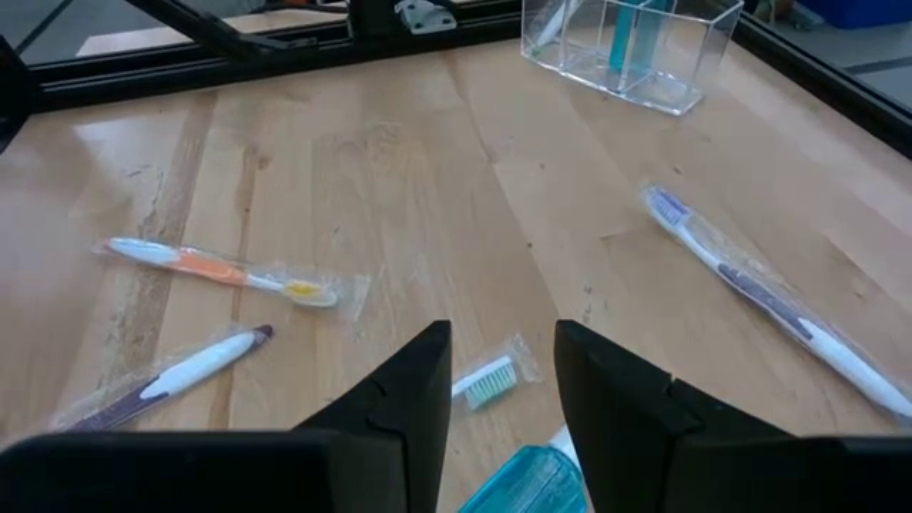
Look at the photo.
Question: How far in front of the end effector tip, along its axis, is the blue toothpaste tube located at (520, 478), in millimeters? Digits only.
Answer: 54

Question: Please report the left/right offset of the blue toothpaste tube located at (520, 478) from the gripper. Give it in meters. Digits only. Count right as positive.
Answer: 0.015

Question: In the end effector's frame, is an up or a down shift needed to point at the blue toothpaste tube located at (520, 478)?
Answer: down

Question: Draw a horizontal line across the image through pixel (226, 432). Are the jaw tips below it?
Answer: no

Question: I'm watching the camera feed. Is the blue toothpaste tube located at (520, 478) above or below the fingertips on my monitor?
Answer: below

